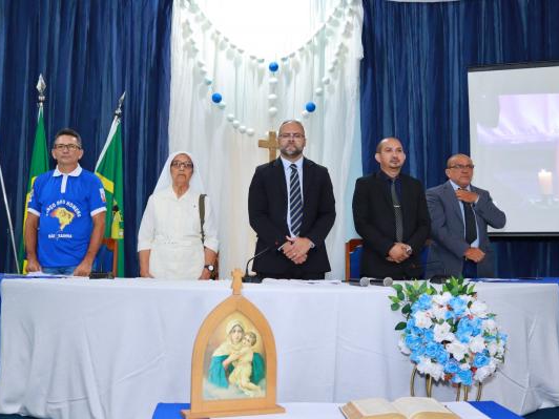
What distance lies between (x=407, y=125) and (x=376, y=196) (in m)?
1.84

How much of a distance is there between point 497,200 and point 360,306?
2.80m

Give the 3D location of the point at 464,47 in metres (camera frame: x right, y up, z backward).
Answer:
(1.55, 1.36, -4.95)

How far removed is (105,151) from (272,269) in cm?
192

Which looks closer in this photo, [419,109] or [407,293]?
[407,293]

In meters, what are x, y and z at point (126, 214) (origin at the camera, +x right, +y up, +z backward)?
(-1.16, -0.04, -4.51)

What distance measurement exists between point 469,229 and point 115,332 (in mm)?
2220

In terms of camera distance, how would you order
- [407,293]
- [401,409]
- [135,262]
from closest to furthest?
[401,409], [407,293], [135,262]

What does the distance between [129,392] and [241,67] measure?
309 cm

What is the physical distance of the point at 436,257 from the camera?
3481mm

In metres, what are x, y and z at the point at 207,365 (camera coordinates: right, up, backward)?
(-0.15, -0.33, -1.25)

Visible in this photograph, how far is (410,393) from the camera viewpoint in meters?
2.22

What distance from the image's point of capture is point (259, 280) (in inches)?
103

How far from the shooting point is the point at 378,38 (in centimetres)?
489

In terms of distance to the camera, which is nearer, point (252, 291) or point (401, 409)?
point (401, 409)

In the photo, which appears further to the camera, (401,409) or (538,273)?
(538,273)

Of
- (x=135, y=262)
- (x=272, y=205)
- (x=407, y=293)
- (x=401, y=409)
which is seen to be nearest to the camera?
(x=401, y=409)

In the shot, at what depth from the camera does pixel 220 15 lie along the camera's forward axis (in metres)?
4.70

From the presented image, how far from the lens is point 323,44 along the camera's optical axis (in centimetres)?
478

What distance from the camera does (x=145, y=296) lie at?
2201 millimetres

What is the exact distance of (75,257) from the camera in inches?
129

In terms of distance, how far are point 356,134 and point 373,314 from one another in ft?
9.13

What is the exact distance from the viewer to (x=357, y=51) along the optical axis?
476 cm
